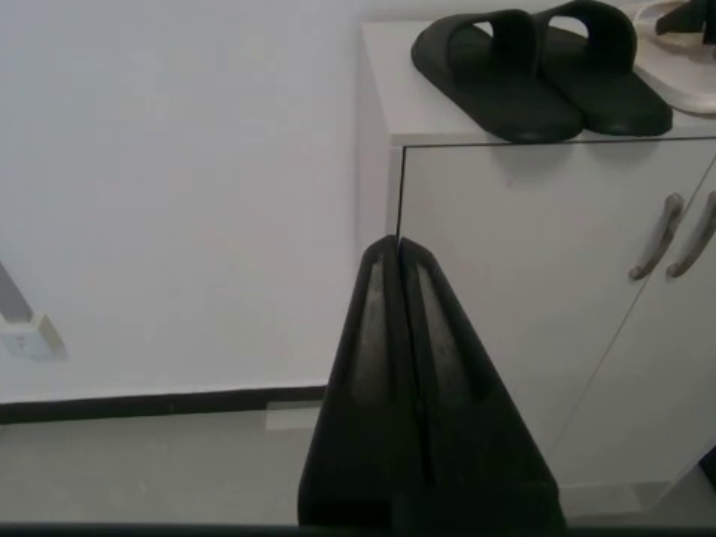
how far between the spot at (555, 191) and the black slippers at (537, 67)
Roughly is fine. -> About 91 mm
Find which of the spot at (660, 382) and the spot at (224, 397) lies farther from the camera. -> The spot at (224, 397)
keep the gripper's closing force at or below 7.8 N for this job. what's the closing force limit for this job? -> 7.8 N
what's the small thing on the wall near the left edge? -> looks like a white wall outlet
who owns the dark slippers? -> there's no way to tell who owns them from the photo.
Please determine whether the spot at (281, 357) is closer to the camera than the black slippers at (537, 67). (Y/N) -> N
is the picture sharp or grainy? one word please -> grainy
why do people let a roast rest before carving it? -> resting helps the meat hold on to its juices when it's cut.
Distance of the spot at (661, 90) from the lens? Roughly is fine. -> About 339 mm
